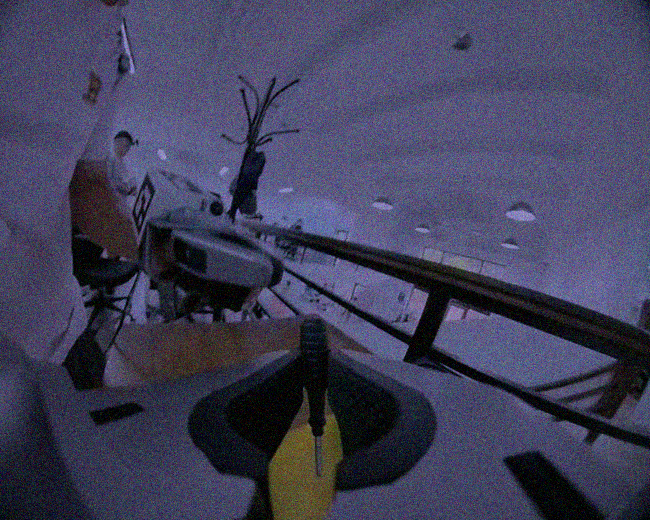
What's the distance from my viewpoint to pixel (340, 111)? 3.65 m
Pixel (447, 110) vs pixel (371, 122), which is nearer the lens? pixel (447, 110)
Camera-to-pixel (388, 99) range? 2.93 m
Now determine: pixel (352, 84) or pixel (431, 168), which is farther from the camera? pixel (431, 168)
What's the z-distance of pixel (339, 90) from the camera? 3.00 m
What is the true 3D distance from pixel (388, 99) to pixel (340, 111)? 1.19 m
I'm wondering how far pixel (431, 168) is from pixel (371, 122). 2.19 m
